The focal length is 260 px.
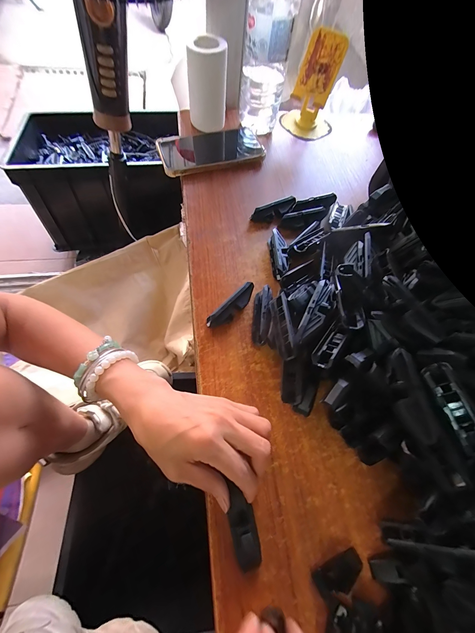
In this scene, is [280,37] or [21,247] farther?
[21,247]

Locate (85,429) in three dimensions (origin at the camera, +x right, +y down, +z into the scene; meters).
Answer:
(-0.224, 0.167, 0.384)

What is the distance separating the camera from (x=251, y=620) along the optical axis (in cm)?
16.3

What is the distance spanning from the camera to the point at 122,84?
47.2 cm

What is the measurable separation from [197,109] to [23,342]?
0.458m

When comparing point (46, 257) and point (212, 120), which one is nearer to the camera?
point (212, 120)

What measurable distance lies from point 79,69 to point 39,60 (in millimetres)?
263

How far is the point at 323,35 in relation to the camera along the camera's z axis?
1.304 ft

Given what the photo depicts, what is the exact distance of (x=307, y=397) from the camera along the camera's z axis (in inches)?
10.28

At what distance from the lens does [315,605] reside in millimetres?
206

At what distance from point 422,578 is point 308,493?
3.78 inches

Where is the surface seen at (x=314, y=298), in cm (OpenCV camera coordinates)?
(7.9, -1.8, 26.6)

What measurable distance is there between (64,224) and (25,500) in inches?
34.83

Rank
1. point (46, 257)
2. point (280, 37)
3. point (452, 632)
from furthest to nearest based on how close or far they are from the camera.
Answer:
point (46, 257) → point (280, 37) → point (452, 632)

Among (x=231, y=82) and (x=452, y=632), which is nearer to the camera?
(x=452, y=632)

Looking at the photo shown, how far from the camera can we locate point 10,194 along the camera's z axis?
3.684 ft

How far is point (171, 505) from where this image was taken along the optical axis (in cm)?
58.2

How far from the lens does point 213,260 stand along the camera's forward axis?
1.133 feet

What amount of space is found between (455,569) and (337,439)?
0.115 m

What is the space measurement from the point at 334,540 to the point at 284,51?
0.601 meters

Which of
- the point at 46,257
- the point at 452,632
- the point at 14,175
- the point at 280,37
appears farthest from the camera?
the point at 46,257

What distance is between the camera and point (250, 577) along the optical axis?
0.209 metres

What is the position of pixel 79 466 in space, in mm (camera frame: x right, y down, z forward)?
(-271, 259, 446)
